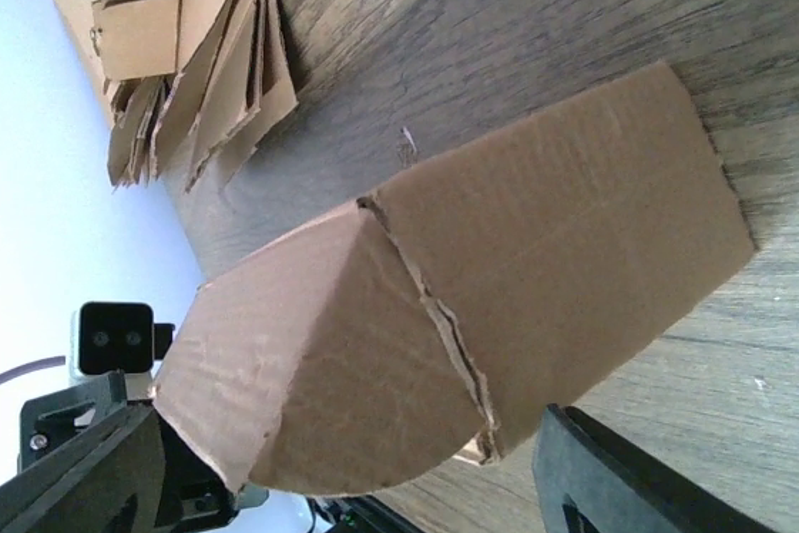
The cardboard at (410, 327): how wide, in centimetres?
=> 5.0 centimetres
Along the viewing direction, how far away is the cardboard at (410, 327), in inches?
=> 3.6 inches
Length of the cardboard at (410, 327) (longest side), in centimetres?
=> 13.3 centimetres
